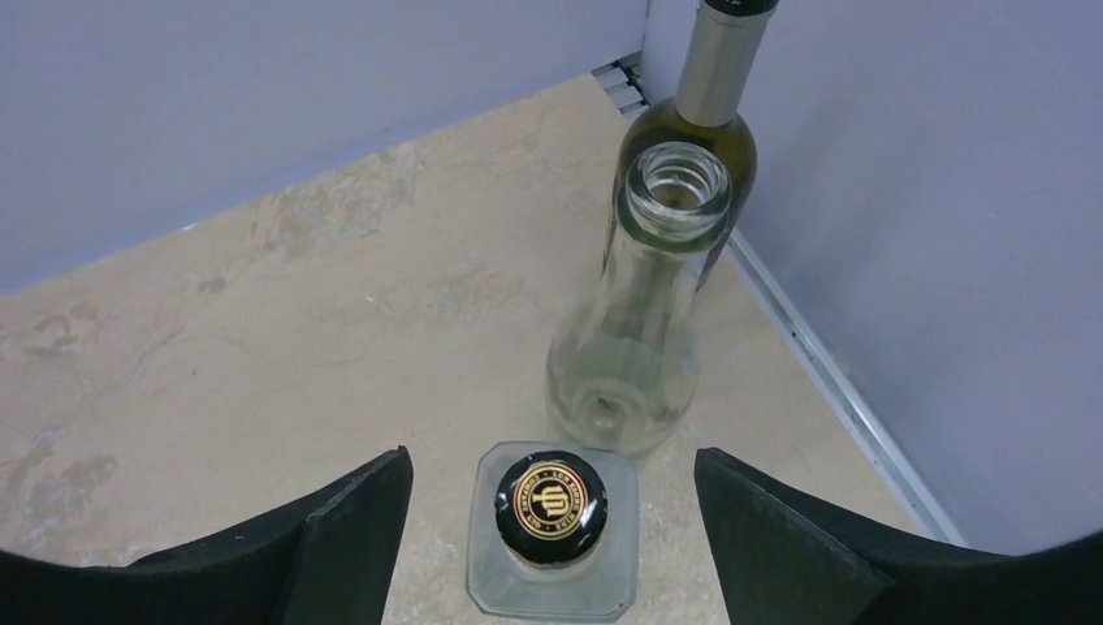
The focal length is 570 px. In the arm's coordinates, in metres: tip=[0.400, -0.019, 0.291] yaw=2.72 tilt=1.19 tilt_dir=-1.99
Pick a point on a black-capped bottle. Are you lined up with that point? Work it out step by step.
Black-capped bottle: pixel (552, 501)
Going straight down, the gripper lands at: (552, 458)
Gap right in the picture ~ 0.000 m
Gap up in the picture ~ -0.012 m
Picture right, in the arm's axes = (cos(yaw), sin(yaw)) = (cos(2.72), sin(2.72)) = (-0.912, 0.409)
Picture up, in the arm's axes = (-sin(yaw), cos(yaw)) = (-0.409, -0.912)
Move = gap right * picture right + gap up * picture up = 0.000 * (-0.912, 0.409) + (-0.012) * (-0.409, -0.912) = (0.005, 0.011) m
Target = tip + move = (0.400, -0.019) + (0.005, 0.011) = (0.405, -0.008) m
Distance to move = sqrt(0.005**2 + 0.011**2) = 0.012 m
Lined up (within 0.02 m)? 0.012 < 0.02, so yes
